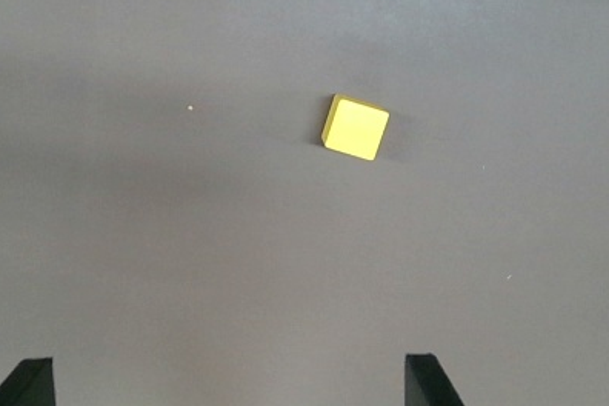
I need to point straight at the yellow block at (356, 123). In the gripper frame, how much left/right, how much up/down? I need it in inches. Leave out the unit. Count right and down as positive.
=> (+3.8, -1.5)
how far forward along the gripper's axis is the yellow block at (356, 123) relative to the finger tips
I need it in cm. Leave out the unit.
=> 40.9
